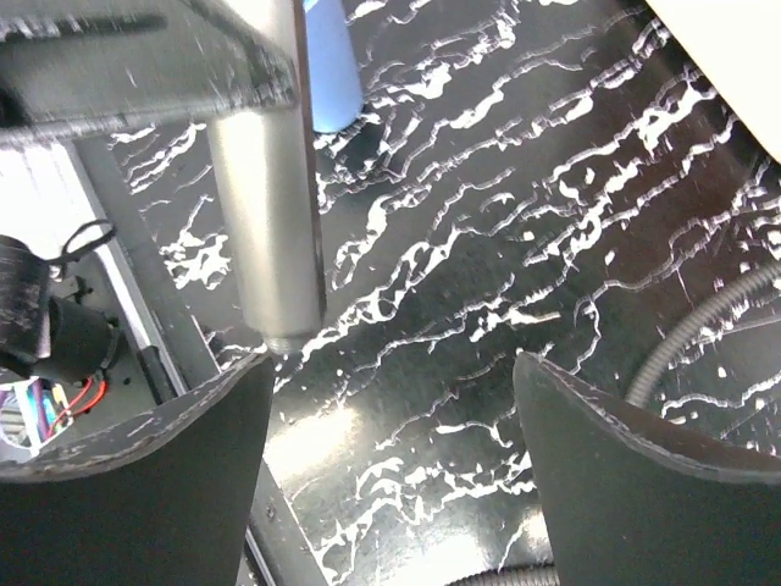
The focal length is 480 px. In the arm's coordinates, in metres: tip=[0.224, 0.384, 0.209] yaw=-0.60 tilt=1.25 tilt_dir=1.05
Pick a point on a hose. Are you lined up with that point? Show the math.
Hose: pixel (679, 333)
Where the gripper would land if lowered straight down: (458, 428)
Offset right in the image: about 0.149 m
Offset up in the image: about 0.056 m
Image right, in the arm's axes = (cos(yaw), sin(yaw)) = (cos(-0.60), sin(-0.60)) = (0.825, -0.565)
Image up, in the arm's axes = (-sin(yaw), cos(yaw)) = (0.565, 0.825)
Move = offset right * image right + offset up * image up = 0.149 * (0.825, -0.565) + 0.056 * (0.565, 0.825) = (0.155, -0.038) m
Target = tip + move = (0.224, 0.384) + (0.155, -0.038) = (0.379, 0.346) m
Distance to move = sqrt(0.155^2 + (-0.038)^2) = 0.160 m
Lined up (within 0.02 m)? 0.160 >= 0.02, so no
